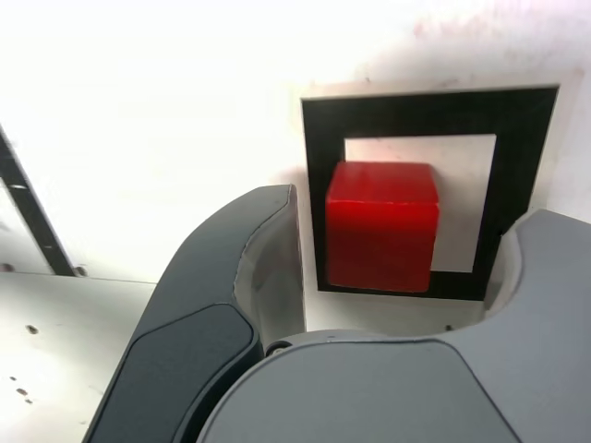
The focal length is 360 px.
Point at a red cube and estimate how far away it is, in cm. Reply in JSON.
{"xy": [382, 205], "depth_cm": 12.6}
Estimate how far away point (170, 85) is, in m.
0.165
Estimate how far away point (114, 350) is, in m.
0.287
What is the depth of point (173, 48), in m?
0.156
